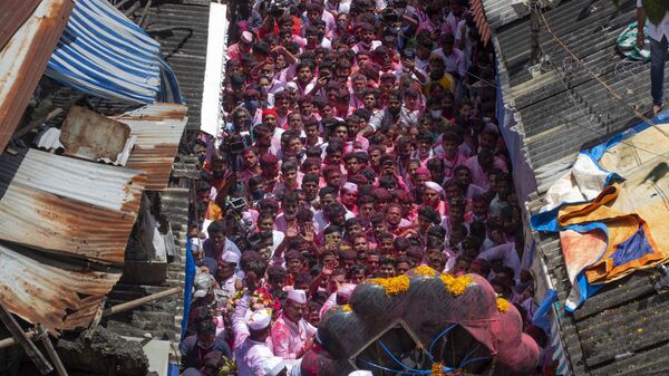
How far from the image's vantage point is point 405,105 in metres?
16.3

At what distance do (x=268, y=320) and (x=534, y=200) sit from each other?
258 centimetres

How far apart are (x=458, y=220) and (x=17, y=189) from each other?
5.45 metres

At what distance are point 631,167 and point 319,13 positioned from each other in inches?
265

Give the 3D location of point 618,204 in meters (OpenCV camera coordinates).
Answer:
(2.26, 0.13, 11.64)

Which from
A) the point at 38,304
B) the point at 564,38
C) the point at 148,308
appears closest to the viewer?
the point at 38,304

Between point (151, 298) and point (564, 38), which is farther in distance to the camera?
point (564, 38)

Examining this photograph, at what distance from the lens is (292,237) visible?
1429cm

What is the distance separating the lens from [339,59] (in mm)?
16781

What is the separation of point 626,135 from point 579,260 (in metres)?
1.57

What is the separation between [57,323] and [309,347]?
3569 mm

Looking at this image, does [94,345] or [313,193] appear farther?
[313,193]

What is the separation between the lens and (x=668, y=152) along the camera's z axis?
11836 millimetres

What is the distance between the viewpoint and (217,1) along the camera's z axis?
17.0 m

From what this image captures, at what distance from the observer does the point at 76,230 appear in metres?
10.2

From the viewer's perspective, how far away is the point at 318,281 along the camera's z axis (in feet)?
44.8

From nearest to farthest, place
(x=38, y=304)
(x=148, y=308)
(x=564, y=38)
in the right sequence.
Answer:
(x=38, y=304) → (x=148, y=308) → (x=564, y=38)

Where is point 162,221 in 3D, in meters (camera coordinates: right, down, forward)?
(-1.39, 0.27, 11.81)

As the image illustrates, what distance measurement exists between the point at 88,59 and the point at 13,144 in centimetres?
146

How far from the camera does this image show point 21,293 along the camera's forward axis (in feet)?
31.7

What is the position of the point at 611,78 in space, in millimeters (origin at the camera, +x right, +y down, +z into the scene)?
(2525, -996, 13320)

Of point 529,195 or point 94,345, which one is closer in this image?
point 94,345

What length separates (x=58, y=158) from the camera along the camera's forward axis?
10.7 metres
